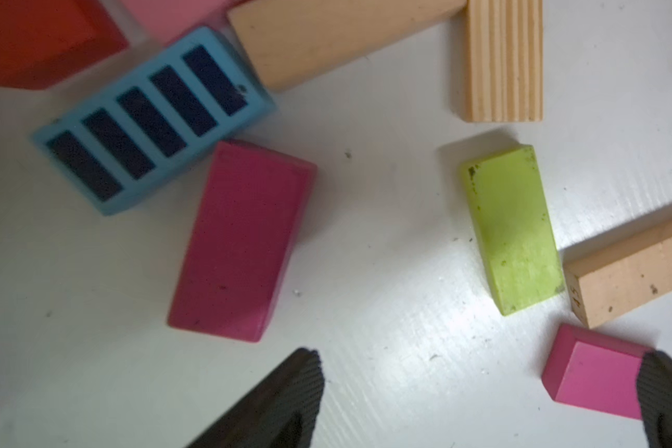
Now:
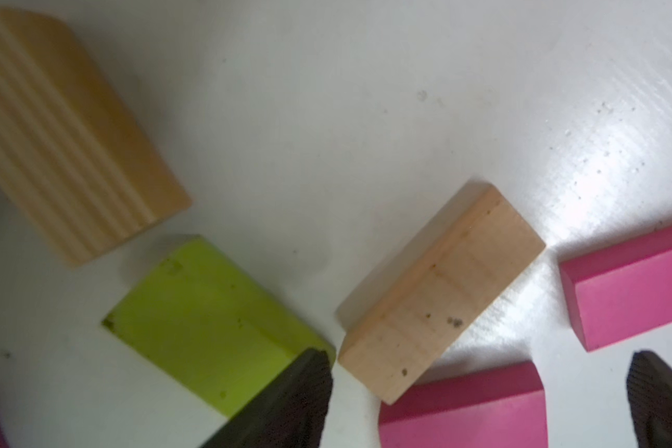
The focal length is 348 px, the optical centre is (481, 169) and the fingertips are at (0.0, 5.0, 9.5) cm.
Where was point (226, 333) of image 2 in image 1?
[529, 220]
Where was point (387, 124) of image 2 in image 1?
[656, 138]
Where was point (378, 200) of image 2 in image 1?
[628, 182]
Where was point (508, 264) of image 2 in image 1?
out of view
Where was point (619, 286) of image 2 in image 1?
out of view
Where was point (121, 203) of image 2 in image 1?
[527, 97]
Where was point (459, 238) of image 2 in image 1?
out of view
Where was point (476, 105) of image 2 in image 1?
out of view
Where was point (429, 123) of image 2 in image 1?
out of view
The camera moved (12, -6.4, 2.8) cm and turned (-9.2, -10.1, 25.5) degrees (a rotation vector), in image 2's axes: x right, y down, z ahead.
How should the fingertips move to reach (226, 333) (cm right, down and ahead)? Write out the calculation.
Same point in image 1: (529, 220)
Lens distortion: small
With the camera's turn undone = (529, 220) rotated by (9.2, 10.1, -25.5) degrees = (597, 126)
Disparity in x = 597 - 226 = 371 px
Pixels from centre = 597 - 481 = 116 px
Depth = (focal length * move right - pixels from centre * move ahead) / disparity = (348 * 12 - 116 * 2.8) / 371 = (4176 - 324.8) / 371 = 3851.2 / 371 = 10.4 cm
Right of the camera: about -7.6 cm
Down from the camera: about 4.6 cm
Offset = (right, down, depth) - fingertips = (-7.6, 4.6, 10.4) - (0.0, 5.0, 9.5) = (-7.6, -0.4, 0.9) cm
Is that point where the fingertips would close? no
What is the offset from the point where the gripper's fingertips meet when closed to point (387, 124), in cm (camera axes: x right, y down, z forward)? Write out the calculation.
Same point in image 1: (656, 138)
Lens distortion: small
With the camera's turn undone = (656, 138) rotated by (9.2, 10.1, -25.5) degrees = (700, -25)
Disparity in x = 700 - 387 = 313 px
Pixels from centre = 700 - 481 = 219 px
Depth = (focal length * move right - pixels from centre * move ahead) / disparity = (348 * 12 - 219 * 2.8) / 313 = (4176 - 613.2) / 313 = 3562.8 / 313 = 11.4 cm
Right of the camera = (x - centre x) * depth / focal length = (387 - 481) * 11.4 / 348 = -3.1 cm
Down from the camera = (y - centre y) * depth / focal length = (124 - 169) * 11.4 / 348 = -1.5 cm
Offset = (right, down, depth) - fingertips = (-3.1, -1.5, 11.4) - (0.0, 5.0, 9.5) = (-3.1, -6.5, 1.9) cm
Is that point where the fingertips would close? no
